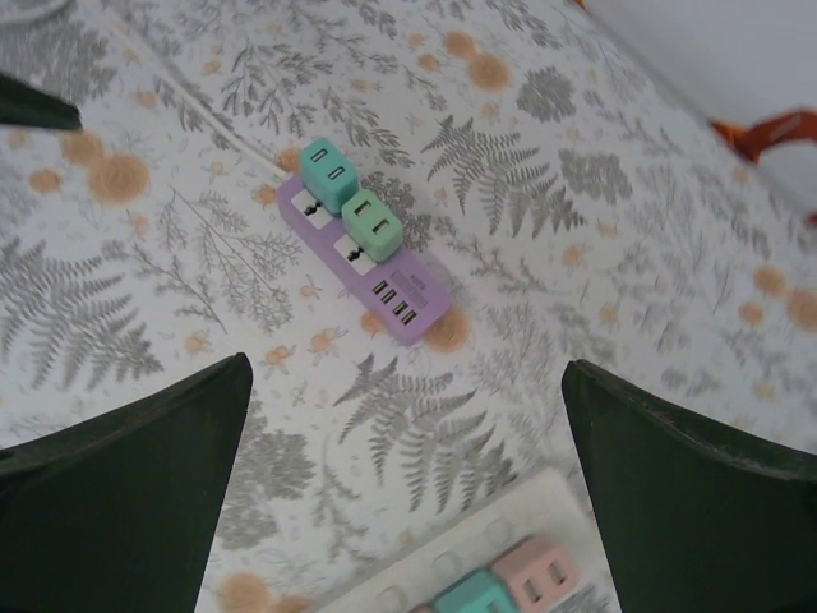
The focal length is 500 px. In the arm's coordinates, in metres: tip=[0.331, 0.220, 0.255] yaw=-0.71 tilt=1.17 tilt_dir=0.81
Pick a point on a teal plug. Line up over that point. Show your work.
Teal plug: at (370, 222)
Where the gripper would land: (373, 424)
Error right in the picture: about -0.008 m
Error up in the picture: about 0.128 m
Picture right, in the arm's axes = (cos(yaw), sin(yaw)) = (cos(-0.71), sin(-0.71)) = (0.758, -0.652)
Picture up, in the arm's axes = (-sin(yaw), cos(yaw)) = (0.652, 0.758)
Move = error right * picture right + error up * picture up = -0.008 * (0.758, -0.652) + 0.128 * (0.652, 0.758) = (0.077, 0.102) m
Target = tip + move = (0.331, 0.220) + (0.077, 0.102) = (0.408, 0.322) m
Distance to move = sqrt(0.077^2 + 0.102^2) = 0.128 m
Already lined up (within 0.02 m)? 0.128 >= 0.02, so no
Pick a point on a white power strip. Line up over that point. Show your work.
White power strip: at (538, 505)
Where the gripper would land: (373, 424)
Error right in the picture: about 0.114 m
Error up in the picture: about -0.055 m
Picture right, in the arm's axes = (cos(yaw), sin(yaw)) = (cos(-0.71), sin(-0.71)) = (0.758, -0.652)
Picture up, in the arm's axes = (-sin(yaw), cos(yaw)) = (0.652, 0.758)
Move = error right * picture right + error up * picture up = 0.114 * (0.758, -0.652) + (-0.055) * (0.652, 0.758) = (0.051, -0.116) m
Target = tip + move = (0.331, 0.220) + (0.051, -0.116) = (0.382, 0.104) m
Distance to move = sqrt(0.051^2 + (-0.116)^2) = 0.127 m
Already lined up (within 0.02 m)? 0.127 >= 0.02, so no
